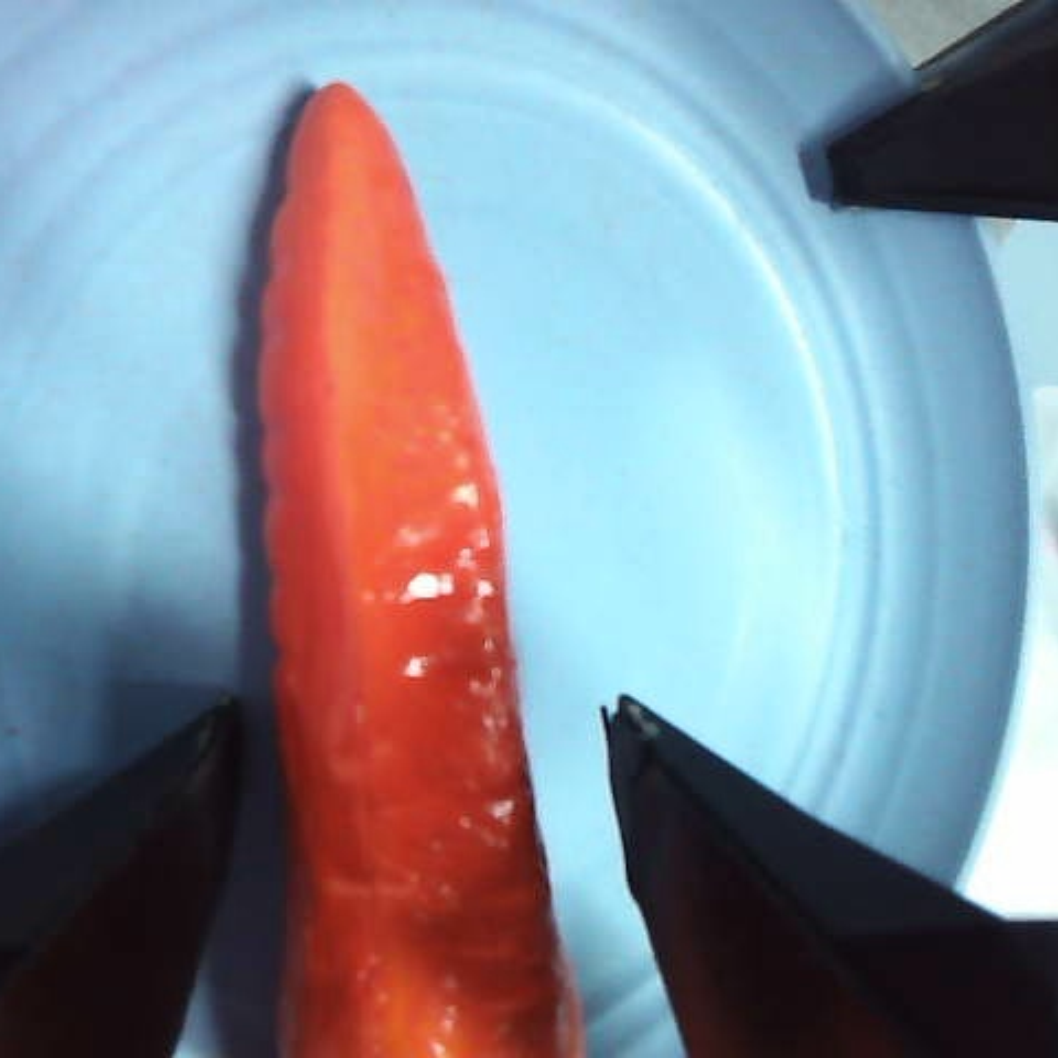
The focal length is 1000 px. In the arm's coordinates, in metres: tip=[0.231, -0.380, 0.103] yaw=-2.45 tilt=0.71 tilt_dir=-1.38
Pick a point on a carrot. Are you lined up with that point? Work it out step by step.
Carrot: at (391, 574)
Going straight down, the gripper lands at: (426, 732)
Offset right in the image ≈ -0.010 m
Offset up in the image ≈ 0.018 m
Image right, in the arm's axes = (cos(yaw), sin(yaw)) = (cos(-2.45), sin(-2.45)) = (-0.770, -0.638)
Image up, in the arm's axes = (-sin(yaw), cos(yaw)) = (0.638, -0.770)
Move = offset right × image right + offset up × image up = -0.010 × (-0.770, -0.638) + 0.018 × (0.638, -0.770) = (0.019, -0.007) m
Goal = tip + move = (0.231, -0.380) + (0.019, -0.007) = (0.250, -0.387) m
Distance to move = √(0.019² + (-0.007)²) = 0.02025 m
Lined up (within 0.02 m)? 0.02025 ≥ 0.02, so no
